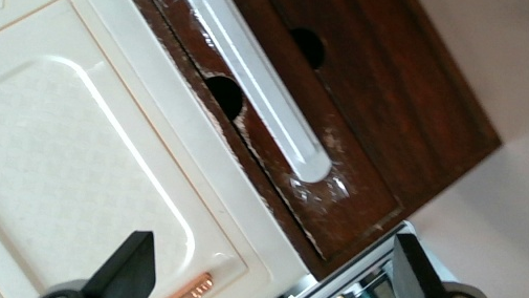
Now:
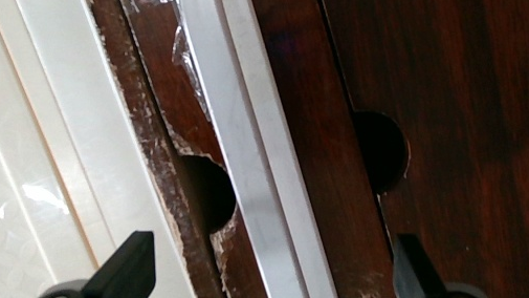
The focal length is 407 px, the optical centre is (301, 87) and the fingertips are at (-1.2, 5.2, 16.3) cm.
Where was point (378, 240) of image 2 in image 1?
[324, 95]
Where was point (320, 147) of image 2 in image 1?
[279, 53]
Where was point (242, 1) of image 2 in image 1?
out of view
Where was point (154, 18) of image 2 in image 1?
[176, 8]
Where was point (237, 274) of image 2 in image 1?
[255, 137]
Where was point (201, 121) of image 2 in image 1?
[214, 55]
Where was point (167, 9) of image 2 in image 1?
[181, 3]
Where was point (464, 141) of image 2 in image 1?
[349, 30]
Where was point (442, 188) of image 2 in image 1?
[347, 57]
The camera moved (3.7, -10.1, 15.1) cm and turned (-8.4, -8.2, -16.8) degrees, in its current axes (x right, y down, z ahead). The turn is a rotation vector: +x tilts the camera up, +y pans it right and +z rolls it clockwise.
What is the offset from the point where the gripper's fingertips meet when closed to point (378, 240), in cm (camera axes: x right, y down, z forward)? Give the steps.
In image 1: (324, 95)
Lens distortion: small
Without the rotation = (324, 95) rotated by (8.4, 8.2, 16.8) degrees = (388, 51)
Shift in y = 51 − 240 = -189 px
Pixels from centre = 51 − 87 = -36 px
Depth = (focal length × move down − pixels from centre × move ahead) ÷ shift = (407 × (-10.1) − (-36) × 15.1) ÷ (-189) = (-4110.7 − (-543.6)) ÷ (-189) = -3567.1 ÷ (-189) = 18.9 cm
Right of the camera = (x − centre x) × depth ÷ focal length = (378 − 301) × 18.9 ÷ 407 = 3.6 cm
Down from the camera = (y − centre y) × depth ÷ focal length = (240 − 87) × 18.9 ÷ 407 = 7.1 cm
From the fingertips = (right, down, depth) − fingertips = (3.6, 7.1, 18.9) − (-1.2, 5.2, 16.3) = (4.8, 1.9, 2.6) cm
Between the fingers? no
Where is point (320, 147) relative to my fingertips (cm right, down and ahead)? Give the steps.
In image 1: (279, 53)
Lens distortion: small
Without the rotation = (279, 53) rotated by (8.4, 8.2, 16.8) degrees = (357, -4)
Shift in y = -4 − 147 = -151 px
Pixels from centre = -4 − 87 = -91 px
Depth = (focal length × move down − pixels from centre × move ahead) ÷ shift = (407 × (-10.1) − (-91) × 15.1) ÷ (-151) = (-4110.7 − (-1374.1)) ÷ (-151) = -2736.6 ÷ (-151) = 18.1 cm
Right of the camera = (x − centre x) × depth ÷ focal length = (320 − 301) × 18.1 ÷ 407 = 0.8 cm
Down from the camera = (y − centre y) × depth ÷ focal length = (147 − 87) × 18.1 ÷ 407 = 2.7 cm
From the fingertips = (right, down, depth) − fingertips = (0.8, 2.7, 18.1) − (-1.2, 5.2, 16.3) = (2.0, -2.5, 1.8) cm
Between the fingers? no
